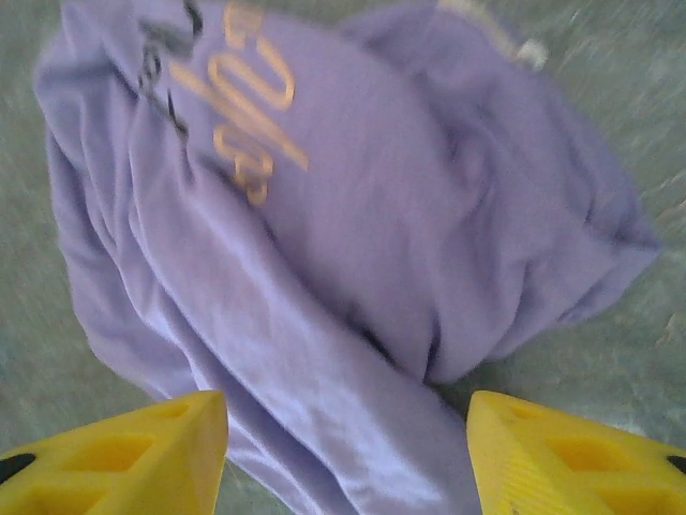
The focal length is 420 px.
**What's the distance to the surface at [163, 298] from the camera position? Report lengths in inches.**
7.7 in

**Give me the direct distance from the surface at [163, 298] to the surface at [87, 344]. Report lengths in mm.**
173 mm

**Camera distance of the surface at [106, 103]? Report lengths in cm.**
23.7 cm

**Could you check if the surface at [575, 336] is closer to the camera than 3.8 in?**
nope

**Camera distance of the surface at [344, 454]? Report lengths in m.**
0.149 m

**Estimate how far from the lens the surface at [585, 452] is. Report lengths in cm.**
7.1 cm

